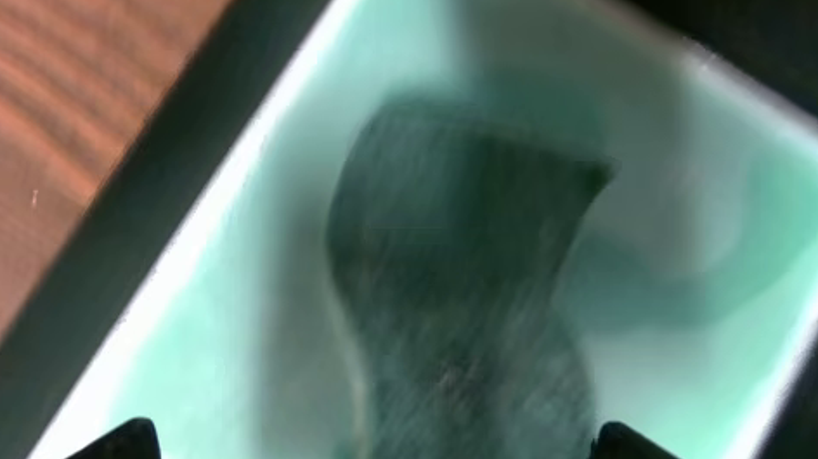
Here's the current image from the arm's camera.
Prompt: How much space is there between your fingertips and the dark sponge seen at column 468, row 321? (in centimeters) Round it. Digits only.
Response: 4

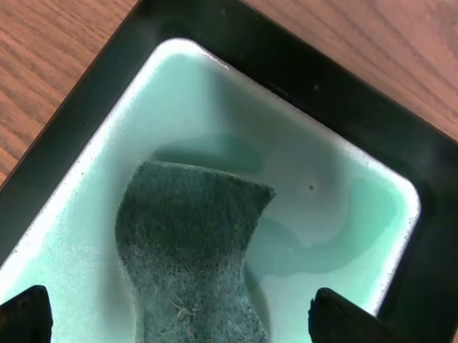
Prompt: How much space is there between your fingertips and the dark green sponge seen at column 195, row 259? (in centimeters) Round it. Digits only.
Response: 4

